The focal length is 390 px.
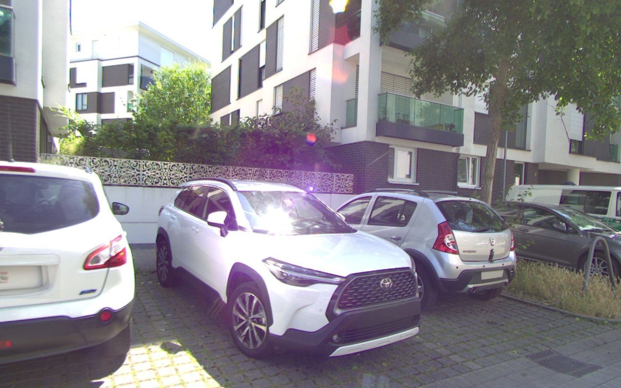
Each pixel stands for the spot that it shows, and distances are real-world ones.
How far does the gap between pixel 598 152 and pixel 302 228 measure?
2326cm

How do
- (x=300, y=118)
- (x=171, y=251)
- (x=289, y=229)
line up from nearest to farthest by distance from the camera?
(x=289, y=229) → (x=171, y=251) → (x=300, y=118)

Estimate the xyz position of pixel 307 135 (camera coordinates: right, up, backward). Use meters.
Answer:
(-0.11, 1.86, -12.88)

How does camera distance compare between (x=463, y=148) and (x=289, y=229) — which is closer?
(x=289, y=229)

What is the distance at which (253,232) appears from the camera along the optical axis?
379 centimetres

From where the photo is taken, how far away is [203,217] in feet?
13.8

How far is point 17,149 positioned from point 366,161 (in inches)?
372

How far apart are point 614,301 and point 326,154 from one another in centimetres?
996

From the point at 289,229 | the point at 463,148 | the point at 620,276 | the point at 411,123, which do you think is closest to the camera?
the point at 289,229

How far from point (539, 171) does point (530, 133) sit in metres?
4.44

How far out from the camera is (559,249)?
8197 mm

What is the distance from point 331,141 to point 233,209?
1049cm

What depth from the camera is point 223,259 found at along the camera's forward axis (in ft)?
12.9

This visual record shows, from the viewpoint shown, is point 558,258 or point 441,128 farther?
point 441,128

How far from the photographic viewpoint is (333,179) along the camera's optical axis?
14.3 metres

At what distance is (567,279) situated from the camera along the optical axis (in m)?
7.01

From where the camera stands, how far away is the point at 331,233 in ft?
13.6

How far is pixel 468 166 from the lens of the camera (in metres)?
16.0

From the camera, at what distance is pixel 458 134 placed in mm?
14545

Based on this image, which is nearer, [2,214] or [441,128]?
[2,214]

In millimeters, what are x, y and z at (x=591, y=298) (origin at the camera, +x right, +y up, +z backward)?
(4059, -1460, -5846)

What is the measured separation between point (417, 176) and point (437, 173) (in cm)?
102

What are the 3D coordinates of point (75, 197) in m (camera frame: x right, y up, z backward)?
(-1.73, -0.02, -2.79)
